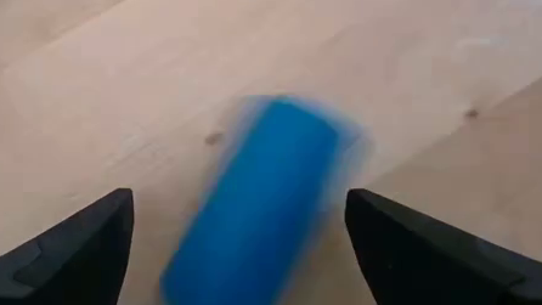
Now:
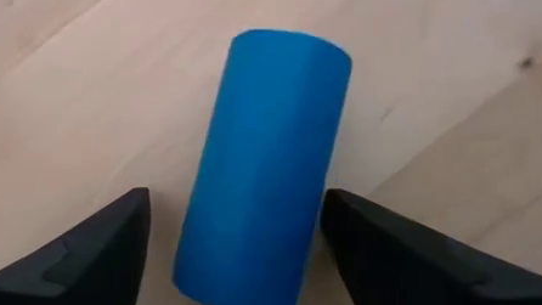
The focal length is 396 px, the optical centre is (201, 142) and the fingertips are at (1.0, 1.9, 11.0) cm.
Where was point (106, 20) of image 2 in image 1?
[117, 24]
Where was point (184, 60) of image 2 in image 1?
[184, 71]
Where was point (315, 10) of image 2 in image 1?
[303, 45]
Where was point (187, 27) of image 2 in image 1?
[191, 43]
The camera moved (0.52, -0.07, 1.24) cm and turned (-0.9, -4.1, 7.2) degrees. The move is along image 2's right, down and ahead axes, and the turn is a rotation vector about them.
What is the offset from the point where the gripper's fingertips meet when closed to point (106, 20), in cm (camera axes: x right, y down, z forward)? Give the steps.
In image 1: (117, 24)
Lens distortion: small
Corrected for the turn = (117, 24) rotated by (0.9, 4.1, -7.2) degrees = (132, 28)
Disparity in x = 132 - 106 = 26 px
Pixels from centre = 132 - 201 = -69 px
Depth = (focal length * move right - pixels from centre * move ahead) / disparity = (396 * 0.52 - (-69) * 1.24) / 26 = (205.92 - (-85.56)) / 26 = 291.48 / 26 = 11.2 cm
Right of the camera = (x - centre x) * depth / focal length = (106 - 201) * 11.2 / 396 = -2.7 cm
Down from the camera = (y - centre y) * depth / focal length = (20 - 142) * 11.2 / 396 = -3.5 cm
Offset = (right, down, depth) - fingertips = (-2.7, -3.5, 11.2) - (1.0, 1.9, 11.0) = (-3.7, -5.4, 0.2) cm
Between the fingers? no
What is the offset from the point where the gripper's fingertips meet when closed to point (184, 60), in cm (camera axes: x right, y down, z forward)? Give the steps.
In image 1: (184, 71)
Lens distortion: small
Corrected for the turn = (184, 71) rotated by (0.9, 4.1, -7.2) degrees = (203, 66)
Disparity in x = 203 - 184 = 19 px
Pixels from centre = 203 - 201 = 2 px
Depth = (focal length * move right - pixels from centre * move ahead) / disparity = (396 * 0.52 - 2 * 1.24) / 19 = (205.92 - 2.48) / 19 = 203.44 / 19 = 10.7 cm
Right of the camera = (x - centre x) * depth / focal length = (184 - 201) * 10.7 / 396 = -0.5 cm
Down from the camera = (y - centre y) * depth / focal length = (60 - 142) * 10.7 / 396 = -2.2 cm
Offset = (right, down, depth) - fingertips = (-0.5, -2.2, 10.7) - (1.0, 1.9, 11.0) = (-1.5, -4.1, -0.3) cm
Between the fingers? no
